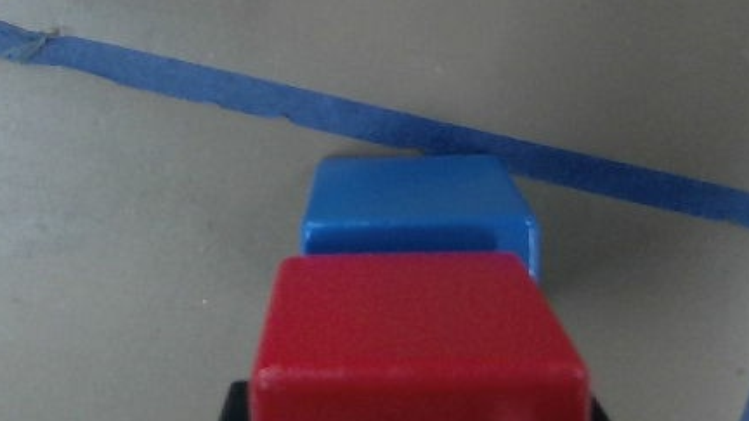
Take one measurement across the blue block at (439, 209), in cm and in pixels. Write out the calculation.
Actual size: about 5.0 cm
Edges: (309, 195), (535, 220)
Apparent size = sqrt((535 - 309)^2 + (220 - 195)^2) = 227 px
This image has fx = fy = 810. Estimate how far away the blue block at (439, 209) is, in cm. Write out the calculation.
Depth = focal length * actual size / apparent size = 810 * 5.0 / 227 = 17.8 cm
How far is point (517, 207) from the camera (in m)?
0.171
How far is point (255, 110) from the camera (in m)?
0.211
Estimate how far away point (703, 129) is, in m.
0.209
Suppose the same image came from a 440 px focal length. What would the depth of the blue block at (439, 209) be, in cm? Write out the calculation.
Depth = focal length * actual size / apparent size = 440 * 5.0 / 227 = 9.7 cm
